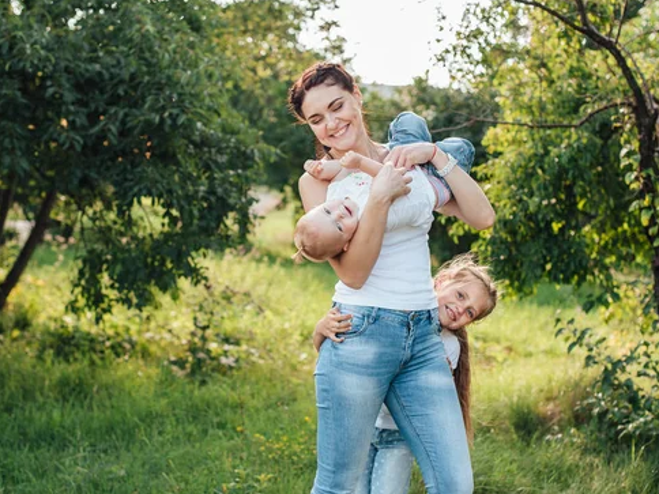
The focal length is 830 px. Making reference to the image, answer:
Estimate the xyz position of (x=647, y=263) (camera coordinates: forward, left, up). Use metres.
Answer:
(5.06, -1.92, -0.10)

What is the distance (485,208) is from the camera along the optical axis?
256 centimetres

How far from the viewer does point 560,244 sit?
4.83m

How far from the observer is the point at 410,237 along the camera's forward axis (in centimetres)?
249

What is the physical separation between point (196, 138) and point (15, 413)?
6.42ft

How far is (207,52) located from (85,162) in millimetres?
1128

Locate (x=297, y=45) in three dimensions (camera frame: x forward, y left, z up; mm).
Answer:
(6890, 264, 1663)

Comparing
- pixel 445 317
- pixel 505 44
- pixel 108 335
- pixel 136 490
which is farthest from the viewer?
pixel 108 335

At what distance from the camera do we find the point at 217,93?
524 centimetres

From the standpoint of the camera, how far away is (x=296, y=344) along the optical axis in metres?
6.80

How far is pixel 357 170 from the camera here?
2.57 m

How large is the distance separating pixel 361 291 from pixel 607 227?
118 inches

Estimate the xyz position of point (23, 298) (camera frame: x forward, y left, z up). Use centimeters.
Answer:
(764, 282, -48)

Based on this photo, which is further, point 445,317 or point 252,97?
point 252,97

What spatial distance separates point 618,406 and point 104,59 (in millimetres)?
3426

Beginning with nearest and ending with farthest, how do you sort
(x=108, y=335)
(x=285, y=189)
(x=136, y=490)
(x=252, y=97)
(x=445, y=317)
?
1. (x=445, y=317)
2. (x=136, y=490)
3. (x=108, y=335)
4. (x=252, y=97)
5. (x=285, y=189)

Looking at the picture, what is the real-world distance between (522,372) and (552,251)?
145 centimetres

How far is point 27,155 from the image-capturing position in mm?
5020

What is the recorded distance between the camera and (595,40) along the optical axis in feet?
12.7

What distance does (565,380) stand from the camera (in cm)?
526

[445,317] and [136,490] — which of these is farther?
[136,490]

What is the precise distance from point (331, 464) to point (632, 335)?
15.6 feet

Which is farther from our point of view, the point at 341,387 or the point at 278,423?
the point at 278,423
